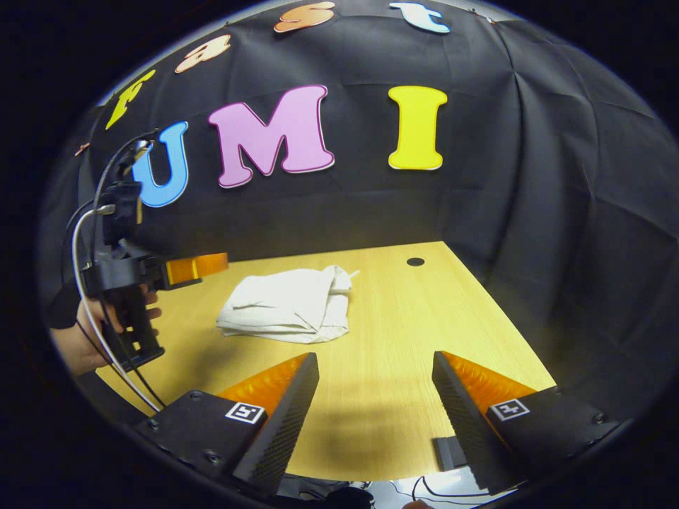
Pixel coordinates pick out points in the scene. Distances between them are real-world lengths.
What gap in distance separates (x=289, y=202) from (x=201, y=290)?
1.492 feet

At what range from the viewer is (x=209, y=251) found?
0.800 metres

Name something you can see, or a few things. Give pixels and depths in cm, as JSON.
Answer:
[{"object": "pale wood-grain desk", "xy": [400, 318], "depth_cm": 43.9}]

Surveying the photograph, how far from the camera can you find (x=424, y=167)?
57.4 cm

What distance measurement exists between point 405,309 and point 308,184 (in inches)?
18.71

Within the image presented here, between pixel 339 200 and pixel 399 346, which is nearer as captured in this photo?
pixel 399 346

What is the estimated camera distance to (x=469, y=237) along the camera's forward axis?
677mm

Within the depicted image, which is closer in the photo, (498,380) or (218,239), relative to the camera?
(498,380)

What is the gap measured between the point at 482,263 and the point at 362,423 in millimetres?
697

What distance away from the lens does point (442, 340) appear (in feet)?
1.165

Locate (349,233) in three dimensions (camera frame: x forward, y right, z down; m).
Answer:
(0.739, 0.033, -0.078)

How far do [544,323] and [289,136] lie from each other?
966mm

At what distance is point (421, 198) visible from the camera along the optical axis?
25.30 inches

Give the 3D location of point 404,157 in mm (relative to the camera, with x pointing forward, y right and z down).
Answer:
(562, 172, -312)

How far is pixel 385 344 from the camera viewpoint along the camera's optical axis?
14.97 inches

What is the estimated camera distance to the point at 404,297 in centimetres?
50.1

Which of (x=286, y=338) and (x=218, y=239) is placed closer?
(x=286, y=338)

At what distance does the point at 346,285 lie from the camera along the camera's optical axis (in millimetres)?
511
